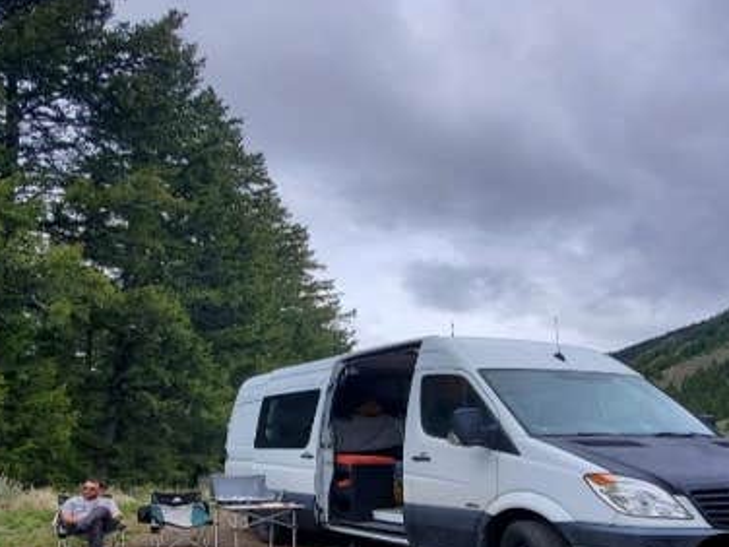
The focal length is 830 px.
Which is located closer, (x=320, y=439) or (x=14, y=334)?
(x=320, y=439)

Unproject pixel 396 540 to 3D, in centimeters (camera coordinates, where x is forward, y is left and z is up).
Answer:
(846, -31, -281)

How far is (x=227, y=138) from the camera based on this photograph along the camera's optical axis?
28.7 meters

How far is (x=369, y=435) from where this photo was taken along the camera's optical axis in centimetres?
976

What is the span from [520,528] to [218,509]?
4.39m

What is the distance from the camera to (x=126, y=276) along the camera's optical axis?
75.7 ft

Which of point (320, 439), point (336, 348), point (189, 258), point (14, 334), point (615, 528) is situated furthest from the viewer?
point (336, 348)

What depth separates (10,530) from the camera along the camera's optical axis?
10.9 meters

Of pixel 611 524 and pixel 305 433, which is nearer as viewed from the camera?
pixel 611 524

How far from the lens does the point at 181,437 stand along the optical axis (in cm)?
2451

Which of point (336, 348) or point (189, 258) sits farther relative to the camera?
point (336, 348)

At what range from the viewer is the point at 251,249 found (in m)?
28.5

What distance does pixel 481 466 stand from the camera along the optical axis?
23.7 ft

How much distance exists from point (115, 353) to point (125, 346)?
407 millimetres

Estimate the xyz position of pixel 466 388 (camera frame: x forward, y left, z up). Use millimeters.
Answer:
(7800, -926, -1112)

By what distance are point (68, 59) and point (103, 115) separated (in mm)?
1692

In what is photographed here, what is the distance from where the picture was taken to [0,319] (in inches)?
808

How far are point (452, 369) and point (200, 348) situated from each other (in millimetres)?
16076

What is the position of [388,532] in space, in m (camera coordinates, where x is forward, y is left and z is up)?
(8.65, -0.24, -2.79)

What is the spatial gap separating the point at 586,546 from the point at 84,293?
1654 cm

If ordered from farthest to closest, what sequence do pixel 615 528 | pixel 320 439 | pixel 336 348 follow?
pixel 336 348
pixel 320 439
pixel 615 528

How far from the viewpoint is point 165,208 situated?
23.2m

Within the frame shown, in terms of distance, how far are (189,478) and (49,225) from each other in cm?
870
